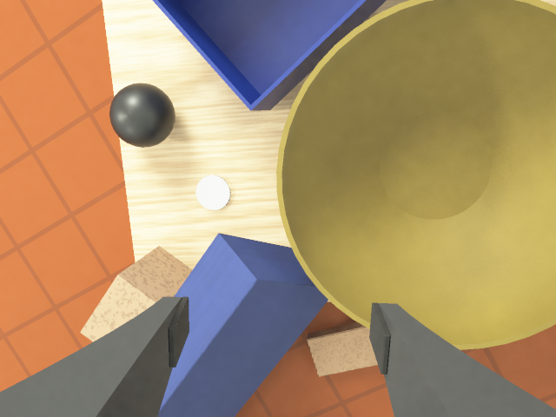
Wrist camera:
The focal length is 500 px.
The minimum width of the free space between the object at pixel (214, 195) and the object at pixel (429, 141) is 6.4 cm.
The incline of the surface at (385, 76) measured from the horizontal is 44 deg.
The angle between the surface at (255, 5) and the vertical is 90 deg.
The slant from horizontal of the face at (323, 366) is 0 deg.
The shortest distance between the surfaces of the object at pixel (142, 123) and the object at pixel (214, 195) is 3.5 cm.
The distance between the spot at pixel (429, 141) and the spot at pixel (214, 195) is 14.3 cm.
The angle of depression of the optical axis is 76 deg.
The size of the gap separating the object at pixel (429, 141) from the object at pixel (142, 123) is 8.3 cm.
